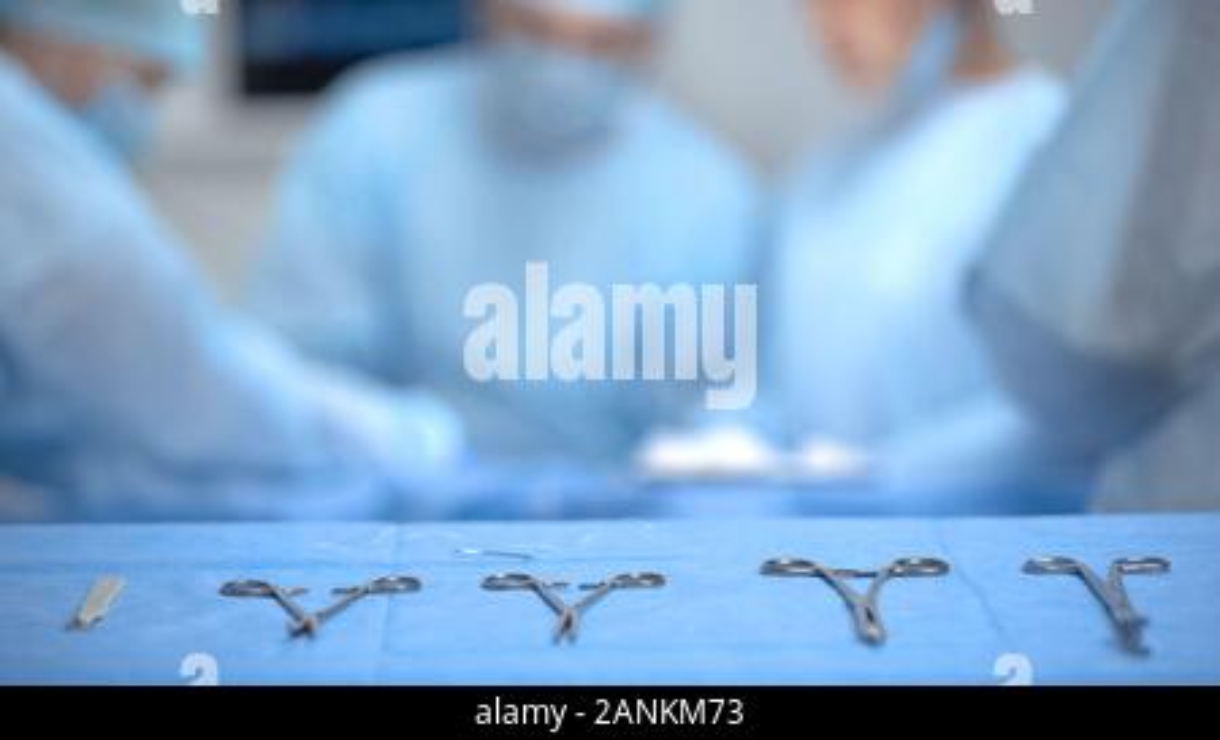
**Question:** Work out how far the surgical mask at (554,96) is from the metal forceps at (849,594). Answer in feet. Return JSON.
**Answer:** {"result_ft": 4.1}

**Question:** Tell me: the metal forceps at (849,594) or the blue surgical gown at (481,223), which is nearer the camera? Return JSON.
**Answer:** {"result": "metal forceps"}

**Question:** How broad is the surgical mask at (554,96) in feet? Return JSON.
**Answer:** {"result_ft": 0.5}

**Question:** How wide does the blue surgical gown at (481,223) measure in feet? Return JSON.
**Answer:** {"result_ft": 1.7}

